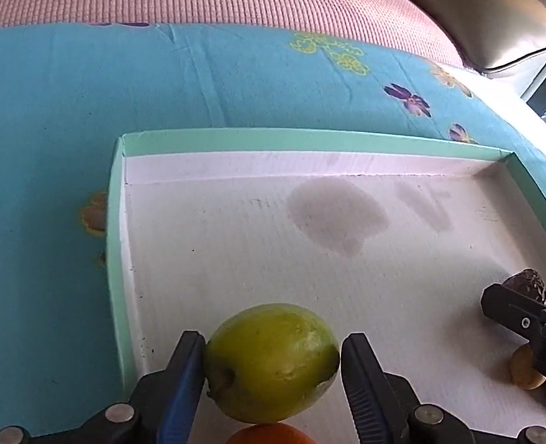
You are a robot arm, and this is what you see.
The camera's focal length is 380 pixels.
Between pixel (x=41, y=418) and pixel (x=287, y=143), the one that comes first in depth is pixel (x=41, y=418).
From the viewpoint of this photo, pixel (x=520, y=360) is 0.163 m away.
Relative to the camera, pixel (x=353, y=176) sits at a depth of 0.223 m.
Pixel (x=353, y=176) lies at a distance from pixel (x=237, y=231) of about 0.086 m.
Pixel (x=237, y=231) sits 0.176 m from the camera.
